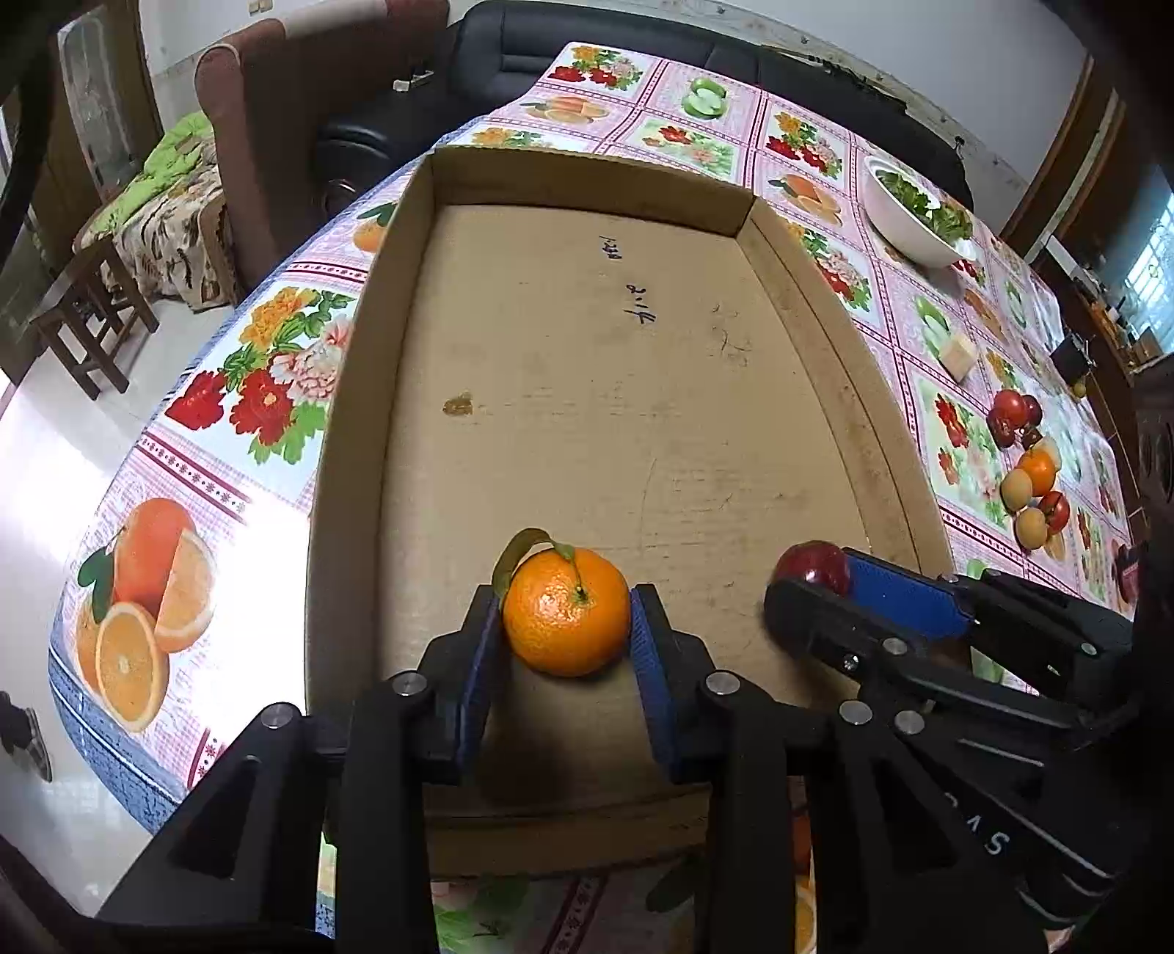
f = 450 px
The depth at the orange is 10.1 cm.
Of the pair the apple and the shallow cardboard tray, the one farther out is the shallow cardboard tray.
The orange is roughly 3.7 cm across.
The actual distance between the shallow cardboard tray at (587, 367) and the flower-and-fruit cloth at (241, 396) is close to 14.6 cm.
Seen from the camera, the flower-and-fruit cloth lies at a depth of 15.2 cm.
